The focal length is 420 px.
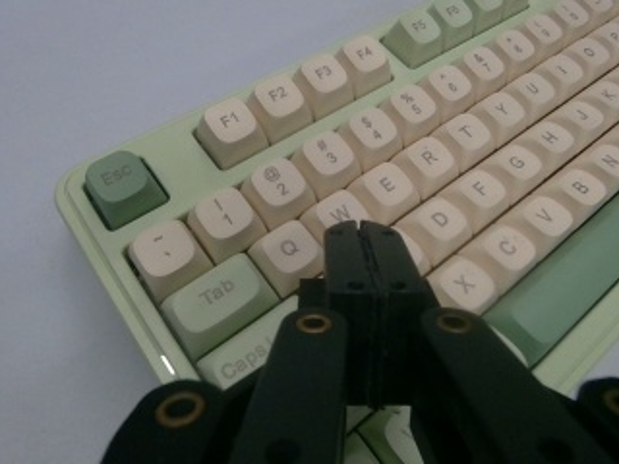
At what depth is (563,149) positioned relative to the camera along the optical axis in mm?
142

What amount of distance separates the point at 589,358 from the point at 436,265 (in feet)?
0.159

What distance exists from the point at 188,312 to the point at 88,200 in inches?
1.97

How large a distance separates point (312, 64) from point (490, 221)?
0.080 metres

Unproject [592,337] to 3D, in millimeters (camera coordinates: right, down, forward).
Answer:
(80, 30, 117)

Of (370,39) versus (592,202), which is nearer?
(592,202)

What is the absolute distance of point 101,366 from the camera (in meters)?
0.131

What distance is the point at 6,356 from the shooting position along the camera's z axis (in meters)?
0.131

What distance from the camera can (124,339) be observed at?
0.136 meters

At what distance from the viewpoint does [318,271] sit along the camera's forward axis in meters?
0.121

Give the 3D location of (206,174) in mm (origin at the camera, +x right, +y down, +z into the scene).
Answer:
(-33, -18, 134)

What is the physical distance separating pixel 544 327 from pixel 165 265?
0.103 meters

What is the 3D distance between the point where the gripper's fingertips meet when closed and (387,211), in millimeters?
24

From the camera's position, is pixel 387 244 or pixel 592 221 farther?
pixel 592 221

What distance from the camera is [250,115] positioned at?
13.5 cm

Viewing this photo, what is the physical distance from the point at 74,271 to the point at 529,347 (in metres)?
0.146

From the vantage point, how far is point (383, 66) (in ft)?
0.499

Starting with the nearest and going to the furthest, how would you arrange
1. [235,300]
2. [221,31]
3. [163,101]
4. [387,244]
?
1. [387,244]
2. [235,300]
3. [163,101]
4. [221,31]

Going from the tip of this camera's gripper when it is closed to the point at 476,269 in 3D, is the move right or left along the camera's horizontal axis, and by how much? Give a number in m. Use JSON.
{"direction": "right", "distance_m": 0.037}

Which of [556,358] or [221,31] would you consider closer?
[556,358]

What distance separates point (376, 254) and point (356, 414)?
33 mm

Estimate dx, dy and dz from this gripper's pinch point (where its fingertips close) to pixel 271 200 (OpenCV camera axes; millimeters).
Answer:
(-22, -17, 10)

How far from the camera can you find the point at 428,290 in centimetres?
8.0

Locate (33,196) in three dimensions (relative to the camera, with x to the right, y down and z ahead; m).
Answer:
(-0.106, -0.014, 0.162)

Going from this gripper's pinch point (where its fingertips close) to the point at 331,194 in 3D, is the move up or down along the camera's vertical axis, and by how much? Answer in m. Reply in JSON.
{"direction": "up", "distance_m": 0.019}

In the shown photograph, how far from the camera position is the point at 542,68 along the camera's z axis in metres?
0.163

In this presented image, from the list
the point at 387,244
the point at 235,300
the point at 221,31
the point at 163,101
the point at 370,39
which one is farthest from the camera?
the point at 221,31
